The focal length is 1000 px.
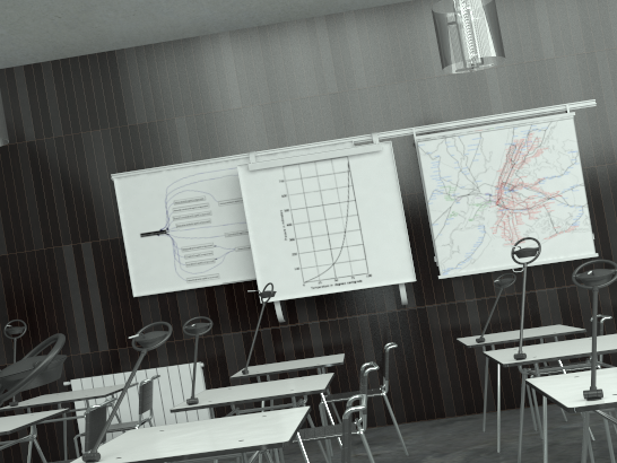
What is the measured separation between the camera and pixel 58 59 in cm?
812

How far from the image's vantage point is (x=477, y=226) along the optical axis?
7.66 meters

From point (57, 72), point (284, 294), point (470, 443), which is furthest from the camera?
point (57, 72)

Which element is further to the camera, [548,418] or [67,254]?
[67,254]

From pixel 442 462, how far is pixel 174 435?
9.22ft

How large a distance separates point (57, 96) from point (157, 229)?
137 cm

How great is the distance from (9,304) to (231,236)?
1.88m

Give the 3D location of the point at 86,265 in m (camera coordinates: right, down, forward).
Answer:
(-1.77, 0.28, 7.96)

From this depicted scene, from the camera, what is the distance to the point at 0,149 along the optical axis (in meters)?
8.09

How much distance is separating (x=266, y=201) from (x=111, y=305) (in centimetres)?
151

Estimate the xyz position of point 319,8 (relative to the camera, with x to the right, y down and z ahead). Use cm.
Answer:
(8, -174, 791)

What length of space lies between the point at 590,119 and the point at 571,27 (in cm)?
73

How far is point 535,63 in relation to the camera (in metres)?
7.84

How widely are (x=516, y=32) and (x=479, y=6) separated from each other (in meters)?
2.32

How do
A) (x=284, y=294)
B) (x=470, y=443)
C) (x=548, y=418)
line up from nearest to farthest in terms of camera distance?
1. (x=470, y=443)
2. (x=548, y=418)
3. (x=284, y=294)

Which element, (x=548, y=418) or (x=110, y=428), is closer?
(x=110, y=428)

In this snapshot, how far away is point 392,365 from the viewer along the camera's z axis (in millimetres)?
7743

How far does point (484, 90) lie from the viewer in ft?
25.7

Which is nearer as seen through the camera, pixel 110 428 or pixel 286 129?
pixel 110 428

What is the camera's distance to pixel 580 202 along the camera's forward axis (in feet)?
25.0

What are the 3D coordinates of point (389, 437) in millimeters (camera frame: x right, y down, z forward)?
(577, 1474, 7107)

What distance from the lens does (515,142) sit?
764 cm

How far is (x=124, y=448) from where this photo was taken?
3.20m
